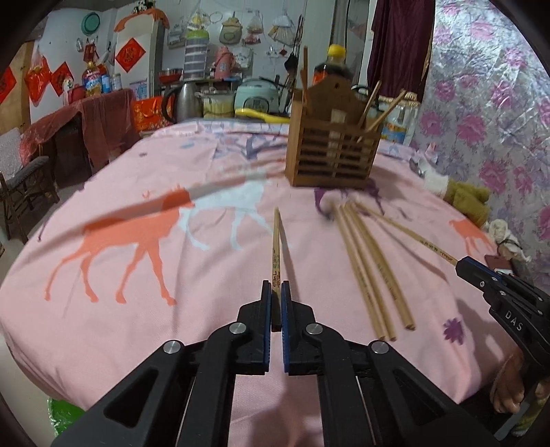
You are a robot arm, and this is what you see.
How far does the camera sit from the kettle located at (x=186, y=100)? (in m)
Around 0.801 m.
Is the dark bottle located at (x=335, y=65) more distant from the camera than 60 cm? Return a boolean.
False
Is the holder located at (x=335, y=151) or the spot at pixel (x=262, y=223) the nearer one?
The spot at pixel (x=262, y=223).
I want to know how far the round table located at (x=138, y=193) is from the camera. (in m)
Around 0.277 m.
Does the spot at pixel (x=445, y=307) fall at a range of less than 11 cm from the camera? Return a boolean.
False
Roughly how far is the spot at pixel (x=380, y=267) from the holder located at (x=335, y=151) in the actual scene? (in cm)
Around 19.4 cm.
